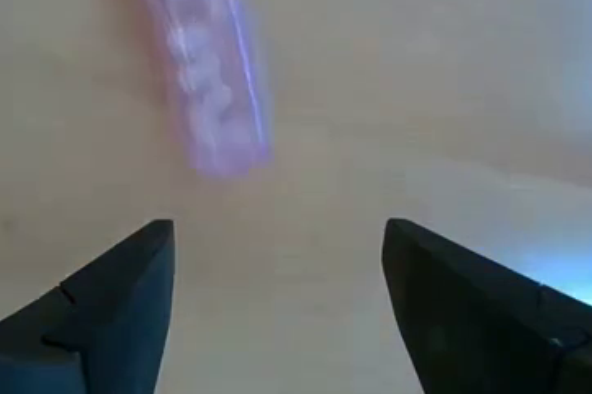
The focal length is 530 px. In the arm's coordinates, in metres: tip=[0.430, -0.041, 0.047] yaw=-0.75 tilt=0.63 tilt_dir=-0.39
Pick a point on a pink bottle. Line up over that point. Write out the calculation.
Pink bottle: pixel (197, 40)
Where the gripper would land: (169, 202)
Gap right in the picture ≈ 0.009 m
Gap up in the picture ≈ 0.044 m
Picture right, in the arm's axes = (cos(yaw), sin(yaw)) = (cos(-0.75), sin(-0.75)) = (0.732, -0.682)
Picture up, in the arm's axes = (-sin(yaw), cos(yaw)) = (0.682, 0.732)
Move = gap right * picture right + gap up * picture up = 0.009 * (0.732, -0.682) + 0.044 * (0.682, 0.732) = (0.037, 0.026) m
Target = tip + move = (0.430, -0.041) + (0.037, 0.026) = (0.467, -0.015) m
Distance to move = sqrt(0.037^2 + 0.026^2) = 0.045 m
Lined up before the move (within 0.02 m)? 0.045 >= 0.02, so no
